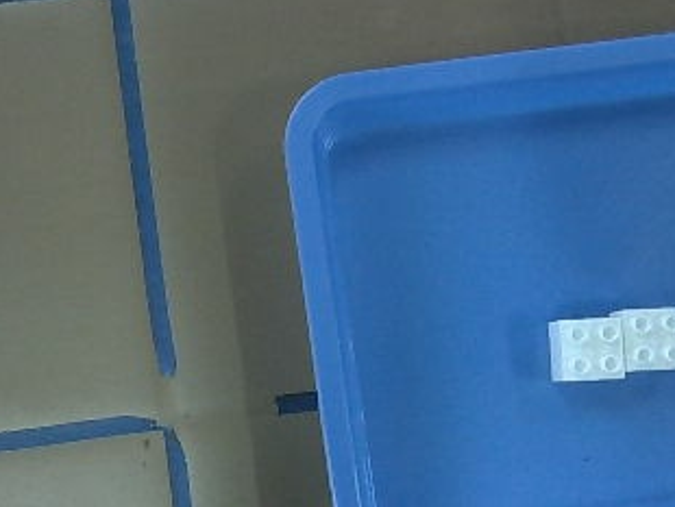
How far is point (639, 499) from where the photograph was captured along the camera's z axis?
0.542 m

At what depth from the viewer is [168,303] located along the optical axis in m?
0.530

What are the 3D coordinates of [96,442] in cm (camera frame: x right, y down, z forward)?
(-12.6, 10.0, 51.6)

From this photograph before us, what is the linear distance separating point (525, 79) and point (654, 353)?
156mm

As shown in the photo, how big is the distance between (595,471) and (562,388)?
47mm

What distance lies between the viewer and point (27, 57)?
1.772 feet

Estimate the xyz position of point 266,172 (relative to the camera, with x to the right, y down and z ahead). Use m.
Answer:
(-0.038, -0.043, 0.545)

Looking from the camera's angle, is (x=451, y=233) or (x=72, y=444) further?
(x=451, y=233)

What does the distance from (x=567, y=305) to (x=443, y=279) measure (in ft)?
0.222

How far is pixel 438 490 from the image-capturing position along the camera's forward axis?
1.746 feet

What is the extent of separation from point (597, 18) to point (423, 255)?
16.2 centimetres

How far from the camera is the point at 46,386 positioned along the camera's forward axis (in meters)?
0.517

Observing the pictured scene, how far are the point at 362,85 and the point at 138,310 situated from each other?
0.539 ft

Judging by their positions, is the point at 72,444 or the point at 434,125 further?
the point at 434,125

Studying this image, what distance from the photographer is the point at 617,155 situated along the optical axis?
0.566 m

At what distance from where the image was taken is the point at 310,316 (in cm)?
50.1

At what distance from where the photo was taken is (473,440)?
0.538 metres

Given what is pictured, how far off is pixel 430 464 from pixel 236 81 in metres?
0.230

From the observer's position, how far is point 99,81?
543mm

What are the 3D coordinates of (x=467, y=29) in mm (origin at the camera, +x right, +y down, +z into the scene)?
(69, -121, 568)
